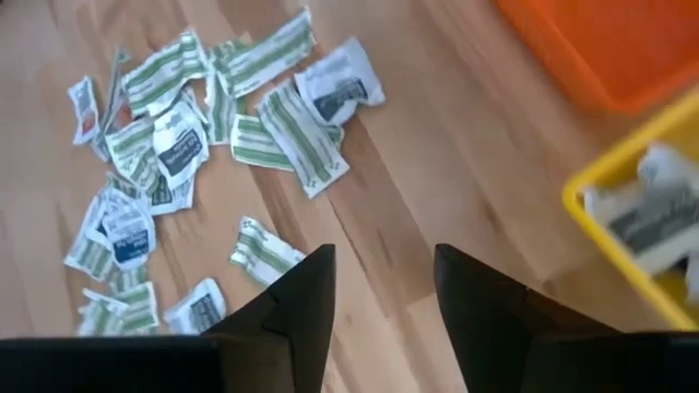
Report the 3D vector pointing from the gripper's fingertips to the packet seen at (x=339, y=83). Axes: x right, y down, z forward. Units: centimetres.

(-2.2, -9.4, 12.9)

